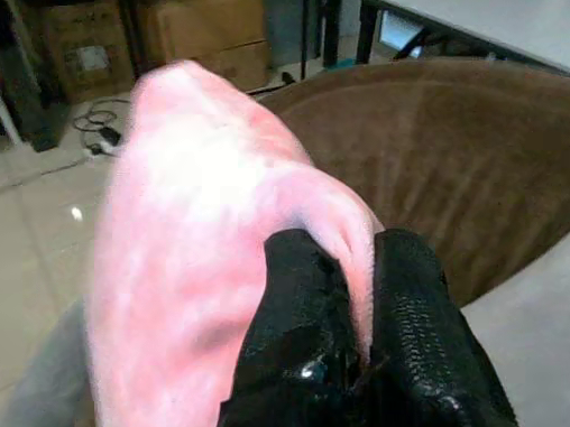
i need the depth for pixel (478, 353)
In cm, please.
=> Relative to the camera, pixel (478, 353) sits at a depth of 6.2 cm.
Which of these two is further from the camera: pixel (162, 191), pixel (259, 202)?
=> In this photo, of pixel (162, 191) and pixel (259, 202), the more distant one is pixel (162, 191).
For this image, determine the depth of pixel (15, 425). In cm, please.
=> From the viewpoint of this photo, pixel (15, 425) is 62.2 cm away.
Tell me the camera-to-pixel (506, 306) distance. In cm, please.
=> Measured from the camera, pixel (506, 306) is 42.3 cm away.
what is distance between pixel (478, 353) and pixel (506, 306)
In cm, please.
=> As the crow flies, pixel (478, 353) to pixel (506, 306) is 41.0 cm.
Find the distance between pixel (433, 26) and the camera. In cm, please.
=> From where the picture was taken, pixel (433, 26) is about 77.3 cm away.
